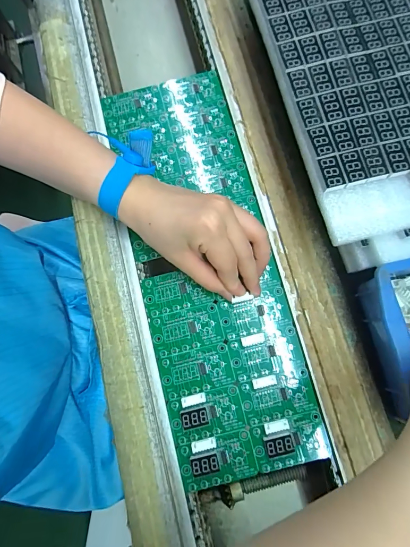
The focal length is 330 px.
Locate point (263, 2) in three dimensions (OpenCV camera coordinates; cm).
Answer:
(4.6, -21.0, 25.3)

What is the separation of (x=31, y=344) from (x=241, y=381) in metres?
0.187

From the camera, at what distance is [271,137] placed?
31.9 centimetres

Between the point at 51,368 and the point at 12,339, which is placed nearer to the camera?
the point at 12,339

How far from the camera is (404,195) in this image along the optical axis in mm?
225

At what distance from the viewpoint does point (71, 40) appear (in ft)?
1.156

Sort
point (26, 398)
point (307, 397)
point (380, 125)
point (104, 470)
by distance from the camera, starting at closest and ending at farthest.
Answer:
1. point (380, 125)
2. point (26, 398)
3. point (307, 397)
4. point (104, 470)

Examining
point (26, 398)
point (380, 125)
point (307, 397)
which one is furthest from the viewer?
point (307, 397)

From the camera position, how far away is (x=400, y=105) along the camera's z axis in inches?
9.11

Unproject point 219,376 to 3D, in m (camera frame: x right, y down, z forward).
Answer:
(0.012, 0.092, 0.289)

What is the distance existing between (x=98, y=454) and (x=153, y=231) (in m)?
0.334

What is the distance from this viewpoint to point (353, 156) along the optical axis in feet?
0.743

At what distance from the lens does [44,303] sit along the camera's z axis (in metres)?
0.320

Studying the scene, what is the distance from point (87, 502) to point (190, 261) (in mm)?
388

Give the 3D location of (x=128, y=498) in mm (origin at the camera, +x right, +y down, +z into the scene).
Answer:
(-62, 182, 264)

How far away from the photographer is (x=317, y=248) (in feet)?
0.967

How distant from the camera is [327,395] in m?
0.276

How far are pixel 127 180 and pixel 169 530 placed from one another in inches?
11.20

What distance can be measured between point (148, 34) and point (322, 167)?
0.418 meters

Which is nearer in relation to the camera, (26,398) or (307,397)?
(26,398)

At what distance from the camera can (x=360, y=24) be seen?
0.800ft

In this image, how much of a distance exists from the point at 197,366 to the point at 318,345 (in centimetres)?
10.7

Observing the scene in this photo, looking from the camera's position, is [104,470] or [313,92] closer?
[313,92]
